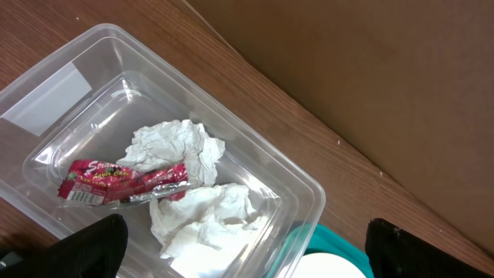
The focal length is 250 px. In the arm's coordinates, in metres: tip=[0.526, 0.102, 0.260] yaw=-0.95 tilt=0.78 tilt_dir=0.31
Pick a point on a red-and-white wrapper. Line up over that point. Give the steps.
Red-and-white wrapper: pixel (102, 182)
Going straight down, the gripper lands at: (191, 216)
Gap right in the picture ≈ -0.105 m
Gap up in the picture ≈ 0.037 m
Picture right, in the arm's axes = (cos(yaw), sin(yaw)) = (cos(-0.95), sin(-0.95)) = (0.582, -0.813)
Picture up, in the arm's axes = (-sin(yaw), cos(yaw)) = (0.813, 0.582)
Move = gap right × picture right + gap up × picture up = -0.105 × (0.582, -0.813) + 0.037 × (0.813, 0.582) = (-0.031, 0.107) m
Goal = tip + move = (0.526, 0.102) + (-0.031, 0.107) = (0.495, 0.209) m
Distance to move = √((-0.031)² + 0.107²) = 0.111 m
Lined up before moving (within 0.02 m)? 0.111 ≥ 0.02, so no
